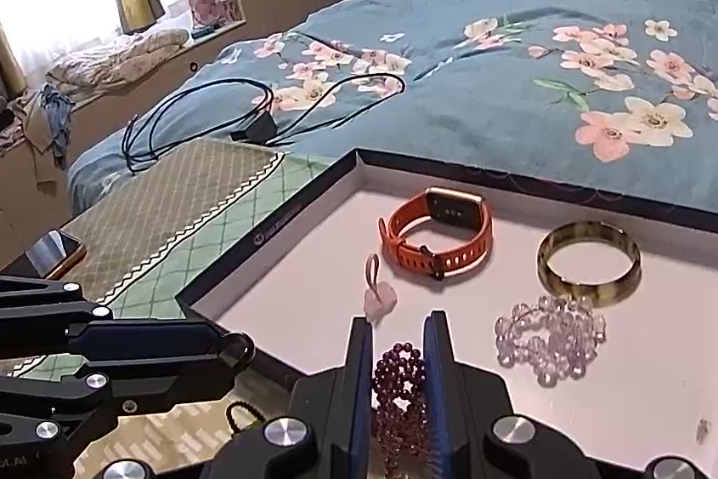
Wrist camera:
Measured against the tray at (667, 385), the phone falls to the left in the image.
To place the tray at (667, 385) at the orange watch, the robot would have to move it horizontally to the left in the image.
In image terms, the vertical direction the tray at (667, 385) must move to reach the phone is up.
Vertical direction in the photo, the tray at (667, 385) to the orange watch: up.
